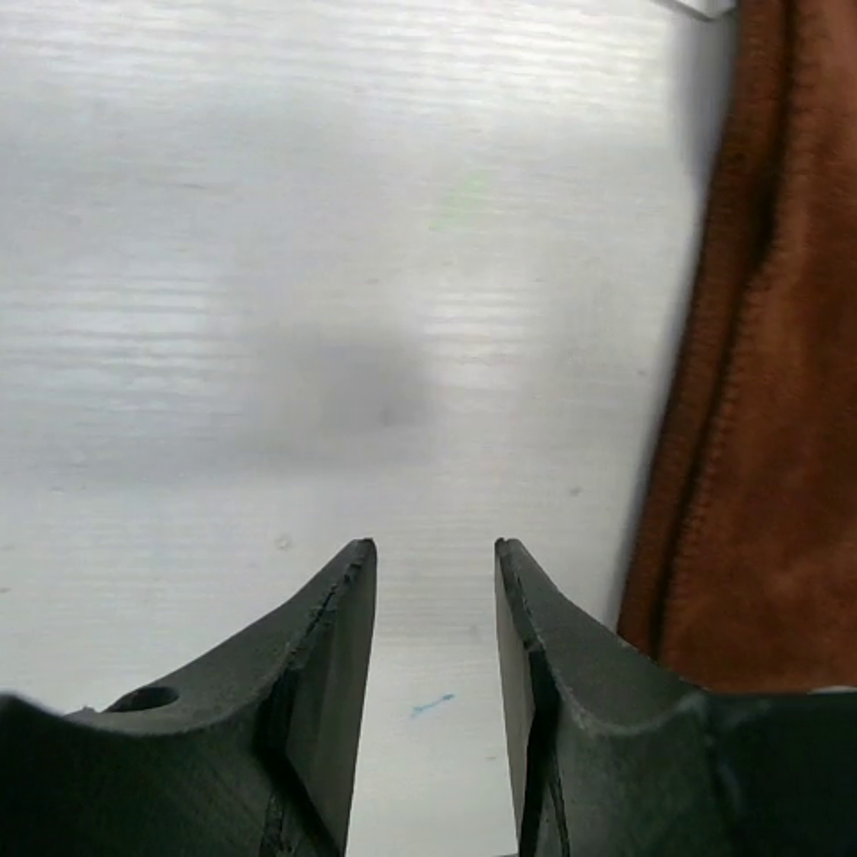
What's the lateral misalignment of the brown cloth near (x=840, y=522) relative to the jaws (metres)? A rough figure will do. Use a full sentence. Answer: The left/right displacement of the brown cloth near (x=840, y=522) relative to the tool tip is 0.12m to the right.
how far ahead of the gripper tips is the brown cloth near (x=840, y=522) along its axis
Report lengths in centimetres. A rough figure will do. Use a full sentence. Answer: Along the gripper's pointing direction, the brown cloth near (x=840, y=522) lies ahead of the fingertips by 4cm.
